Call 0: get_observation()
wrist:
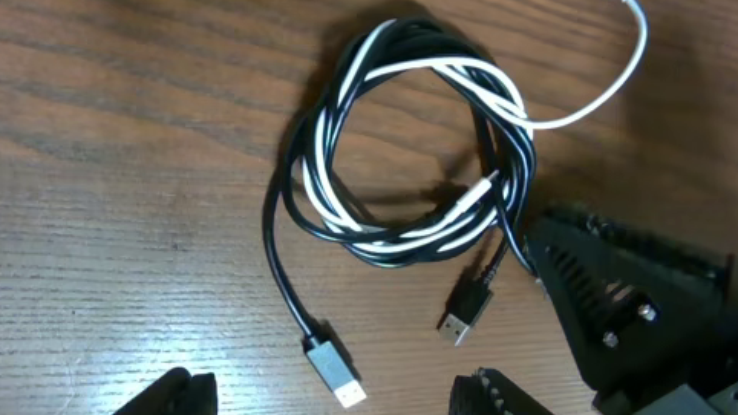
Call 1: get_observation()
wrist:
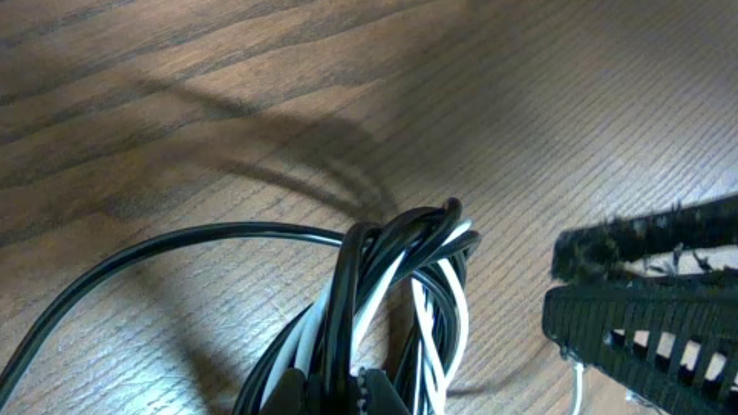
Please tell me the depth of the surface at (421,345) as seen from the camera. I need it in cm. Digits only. 17.0
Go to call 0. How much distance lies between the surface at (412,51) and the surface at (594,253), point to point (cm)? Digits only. 11.6
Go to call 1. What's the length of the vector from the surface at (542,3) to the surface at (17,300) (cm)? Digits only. 23.9
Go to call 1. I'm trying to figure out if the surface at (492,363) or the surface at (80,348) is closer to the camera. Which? surface at (80,348)
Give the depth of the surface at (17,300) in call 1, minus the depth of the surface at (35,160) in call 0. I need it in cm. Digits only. -3.8
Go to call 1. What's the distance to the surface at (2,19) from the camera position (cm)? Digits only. 13.5
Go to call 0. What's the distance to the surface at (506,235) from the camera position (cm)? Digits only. 24.8
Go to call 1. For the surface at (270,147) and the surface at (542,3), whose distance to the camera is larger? surface at (542,3)
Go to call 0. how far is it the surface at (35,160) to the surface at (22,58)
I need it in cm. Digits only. 3.5
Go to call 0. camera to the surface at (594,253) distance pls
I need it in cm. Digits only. 21.9
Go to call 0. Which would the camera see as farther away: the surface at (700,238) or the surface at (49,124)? surface at (700,238)
